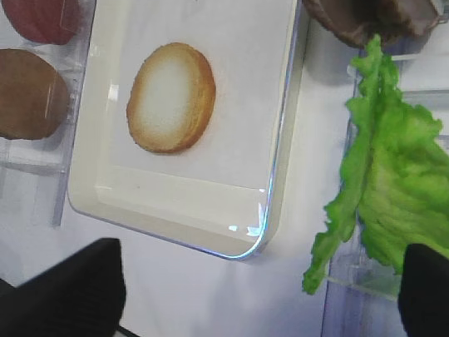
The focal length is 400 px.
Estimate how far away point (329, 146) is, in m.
0.265
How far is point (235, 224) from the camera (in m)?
0.304
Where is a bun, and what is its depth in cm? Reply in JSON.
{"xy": [170, 103], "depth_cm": 33.5}
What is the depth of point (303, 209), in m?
0.272
